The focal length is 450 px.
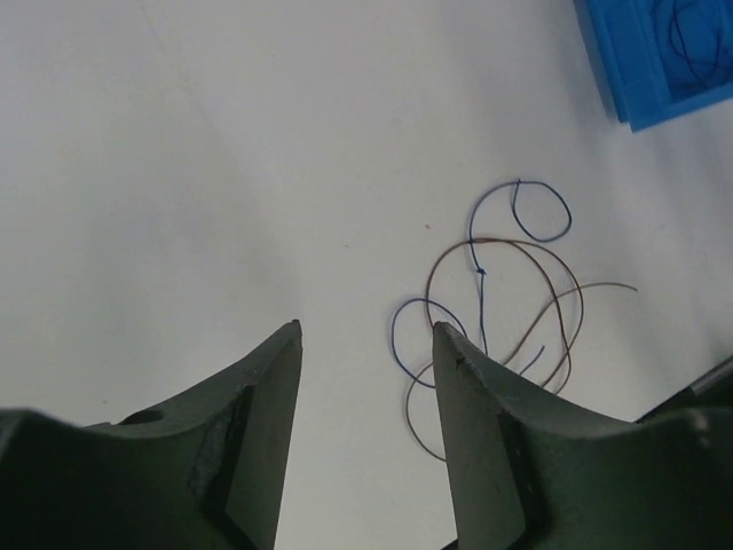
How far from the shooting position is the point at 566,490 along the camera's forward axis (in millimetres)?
54

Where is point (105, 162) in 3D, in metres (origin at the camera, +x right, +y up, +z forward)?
(-0.169, 0.074, 0.283)

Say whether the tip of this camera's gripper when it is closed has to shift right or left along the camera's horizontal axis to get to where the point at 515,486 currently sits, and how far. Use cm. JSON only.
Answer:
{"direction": "right", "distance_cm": 2.3}

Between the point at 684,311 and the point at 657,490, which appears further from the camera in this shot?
the point at 684,311

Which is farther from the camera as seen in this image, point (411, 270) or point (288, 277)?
point (411, 270)

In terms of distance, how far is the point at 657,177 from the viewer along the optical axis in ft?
1.479

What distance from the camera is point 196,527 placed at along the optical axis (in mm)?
66

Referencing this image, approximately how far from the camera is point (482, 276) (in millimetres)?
370

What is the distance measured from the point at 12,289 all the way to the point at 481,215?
0.333 metres

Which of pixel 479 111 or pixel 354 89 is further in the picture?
pixel 479 111

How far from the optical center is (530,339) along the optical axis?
392 mm

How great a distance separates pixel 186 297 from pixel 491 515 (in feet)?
0.866

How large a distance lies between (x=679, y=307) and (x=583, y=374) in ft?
0.467

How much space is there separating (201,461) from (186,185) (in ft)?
0.894

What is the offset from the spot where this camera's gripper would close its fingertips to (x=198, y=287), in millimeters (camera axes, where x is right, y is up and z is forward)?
(-114, 12, 151)

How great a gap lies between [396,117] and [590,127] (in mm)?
201

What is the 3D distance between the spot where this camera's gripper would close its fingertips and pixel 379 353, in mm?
198

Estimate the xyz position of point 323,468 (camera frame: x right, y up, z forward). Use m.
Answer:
(-0.034, -0.139, 0.326)

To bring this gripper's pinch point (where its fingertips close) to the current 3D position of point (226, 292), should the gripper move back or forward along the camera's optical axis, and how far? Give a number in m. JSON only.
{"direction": "forward", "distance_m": 0.157}

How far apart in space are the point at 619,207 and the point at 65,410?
481mm

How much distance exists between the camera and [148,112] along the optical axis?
292mm

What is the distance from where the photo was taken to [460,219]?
37.1cm

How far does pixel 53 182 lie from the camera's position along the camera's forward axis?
0.895ft

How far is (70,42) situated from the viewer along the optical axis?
0.278 m

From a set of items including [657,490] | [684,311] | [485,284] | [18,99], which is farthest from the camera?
[684,311]

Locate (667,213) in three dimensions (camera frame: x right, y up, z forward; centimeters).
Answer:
(30.4, 6.6, 45.4)

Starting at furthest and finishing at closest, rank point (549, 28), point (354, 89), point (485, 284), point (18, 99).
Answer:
1. point (549, 28)
2. point (485, 284)
3. point (354, 89)
4. point (18, 99)
